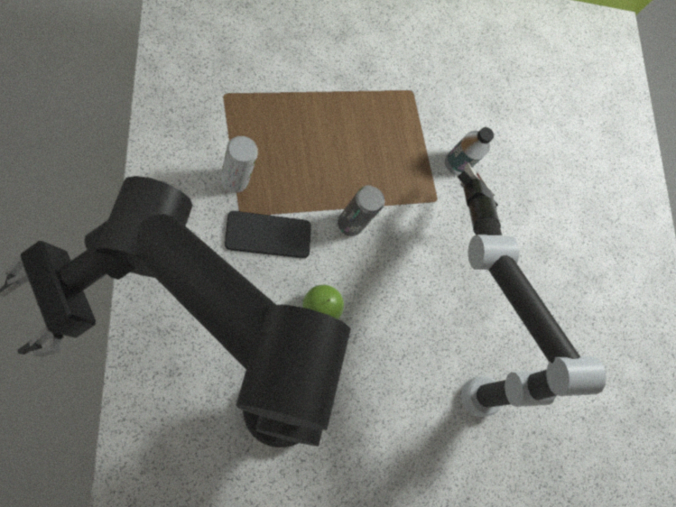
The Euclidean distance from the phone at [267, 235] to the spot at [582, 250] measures 0.68 meters.
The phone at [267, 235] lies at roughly 1.15 meters from the camera.
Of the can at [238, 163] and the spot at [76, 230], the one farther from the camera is the spot at [76, 230].
